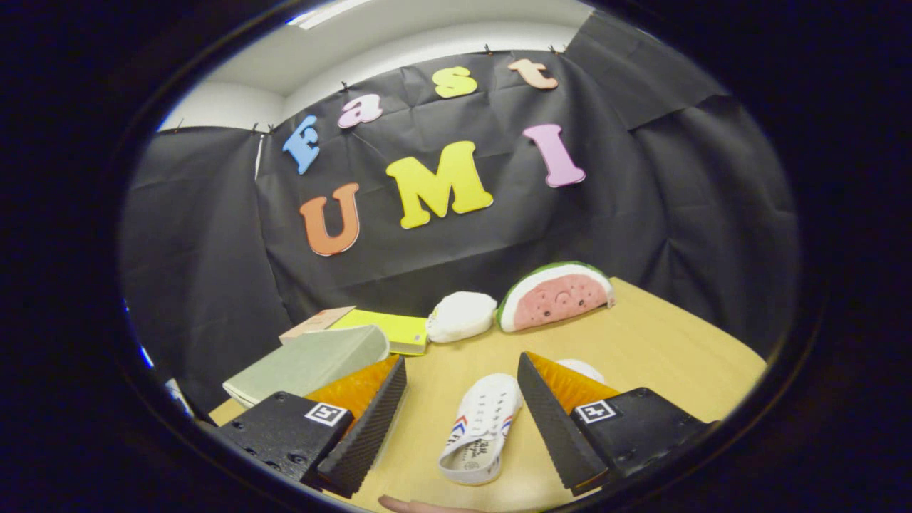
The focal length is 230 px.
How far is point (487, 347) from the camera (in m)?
0.467
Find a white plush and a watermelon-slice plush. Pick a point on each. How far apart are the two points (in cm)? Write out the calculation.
White plush: at (461, 315), depth: about 51.8 cm
Watermelon-slice plush: at (556, 295), depth: about 47.5 cm
Difference across the image: about 21.9 cm
Depth difference = 51.8 - 47.5 = 4.3 cm
Total distance = sqrt(difference across the image^2 + depth difference^2) = sqrt(21.9^2 + 4.3^2) = 22.3 cm
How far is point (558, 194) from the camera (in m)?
0.741
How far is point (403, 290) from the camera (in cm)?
83.4
